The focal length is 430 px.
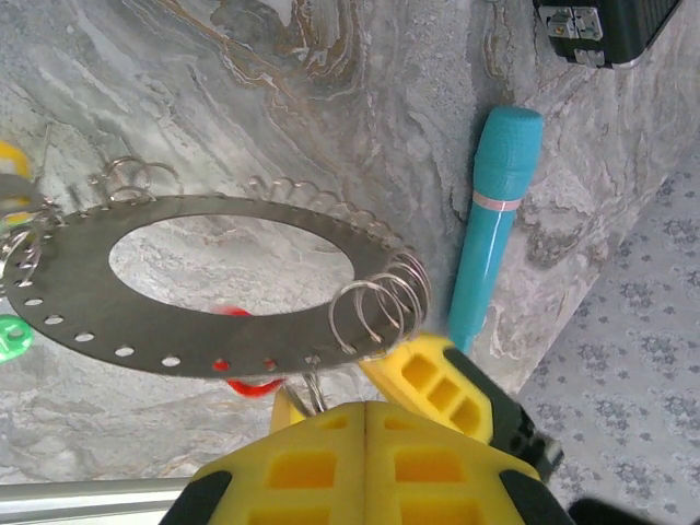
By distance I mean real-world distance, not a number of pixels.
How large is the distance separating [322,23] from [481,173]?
6.30 inches

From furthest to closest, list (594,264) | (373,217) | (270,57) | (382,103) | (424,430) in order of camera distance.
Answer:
(594,264), (373,217), (382,103), (270,57), (424,430)

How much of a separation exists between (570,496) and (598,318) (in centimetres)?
26.7

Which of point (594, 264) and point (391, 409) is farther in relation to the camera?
point (594, 264)

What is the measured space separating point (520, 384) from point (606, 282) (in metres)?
0.23

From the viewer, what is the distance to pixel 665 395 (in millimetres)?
589

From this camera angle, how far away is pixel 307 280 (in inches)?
11.51

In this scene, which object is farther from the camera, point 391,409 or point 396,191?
point 396,191

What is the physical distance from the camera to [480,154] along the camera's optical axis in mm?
316

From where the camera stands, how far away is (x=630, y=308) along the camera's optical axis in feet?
2.14

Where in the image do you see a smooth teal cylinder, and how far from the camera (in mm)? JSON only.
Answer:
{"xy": [498, 208], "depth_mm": 326}

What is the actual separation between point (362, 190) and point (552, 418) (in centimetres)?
56.7

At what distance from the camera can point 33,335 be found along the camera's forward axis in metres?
0.20

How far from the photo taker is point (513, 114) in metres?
0.30

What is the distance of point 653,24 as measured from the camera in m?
0.28

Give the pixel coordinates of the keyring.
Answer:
(66, 295)

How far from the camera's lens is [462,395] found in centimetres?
15.2

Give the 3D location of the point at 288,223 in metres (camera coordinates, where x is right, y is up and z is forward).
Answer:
(-0.039, 0.023, 0.250)

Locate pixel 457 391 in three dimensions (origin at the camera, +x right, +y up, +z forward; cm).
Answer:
(3.6, -4.5, 15.2)
